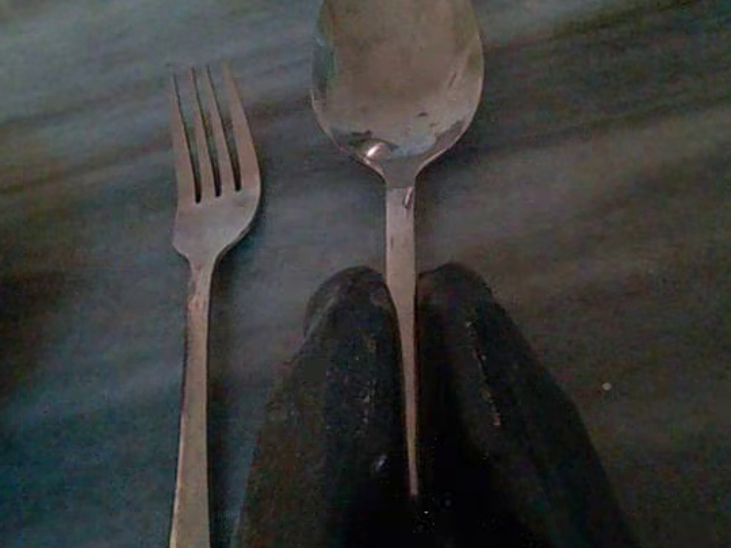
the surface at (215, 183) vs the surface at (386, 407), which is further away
the surface at (215, 183)
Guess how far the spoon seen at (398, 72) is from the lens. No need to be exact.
120 mm
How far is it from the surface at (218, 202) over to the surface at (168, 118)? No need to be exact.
41 mm
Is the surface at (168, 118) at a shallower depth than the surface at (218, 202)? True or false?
false
